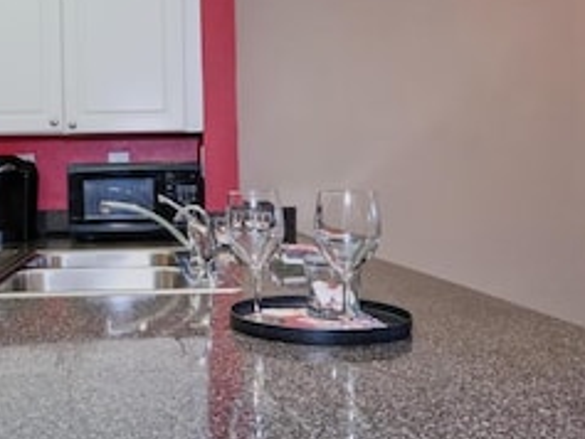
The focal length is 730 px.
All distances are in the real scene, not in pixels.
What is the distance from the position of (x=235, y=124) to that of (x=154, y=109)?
1.09 ft

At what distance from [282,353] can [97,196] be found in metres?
1.97

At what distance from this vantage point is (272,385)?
2.36 feet

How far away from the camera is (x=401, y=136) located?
2.95 m

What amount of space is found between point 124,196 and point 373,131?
1006 mm

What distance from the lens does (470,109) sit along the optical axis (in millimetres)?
2936

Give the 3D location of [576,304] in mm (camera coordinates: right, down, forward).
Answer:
(997, 304, 2925)

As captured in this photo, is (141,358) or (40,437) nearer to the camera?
(40,437)

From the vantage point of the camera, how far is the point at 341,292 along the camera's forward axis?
105 centimetres

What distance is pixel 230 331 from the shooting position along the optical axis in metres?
0.97

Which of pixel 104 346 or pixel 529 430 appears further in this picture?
pixel 104 346

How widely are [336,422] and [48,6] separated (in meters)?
2.48

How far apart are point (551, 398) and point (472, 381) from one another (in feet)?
0.25

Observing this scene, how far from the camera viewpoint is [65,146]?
2.96 m

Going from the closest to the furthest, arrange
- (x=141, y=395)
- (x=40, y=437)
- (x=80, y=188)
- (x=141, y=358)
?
1. (x=40, y=437)
2. (x=141, y=395)
3. (x=141, y=358)
4. (x=80, y=188)

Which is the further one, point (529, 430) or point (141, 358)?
point (141, 358)

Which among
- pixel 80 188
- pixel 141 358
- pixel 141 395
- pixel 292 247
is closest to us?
pixel 141 395

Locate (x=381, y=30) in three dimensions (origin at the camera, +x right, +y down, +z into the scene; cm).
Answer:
(32, -74, 294)

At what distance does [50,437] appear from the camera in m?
0.55

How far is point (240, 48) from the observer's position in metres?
2.91

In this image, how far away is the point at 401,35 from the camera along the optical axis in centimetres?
293

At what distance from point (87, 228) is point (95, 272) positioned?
0.99 metres

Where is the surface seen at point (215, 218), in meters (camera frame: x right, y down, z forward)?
(-0.18, 0.00, 1.61)
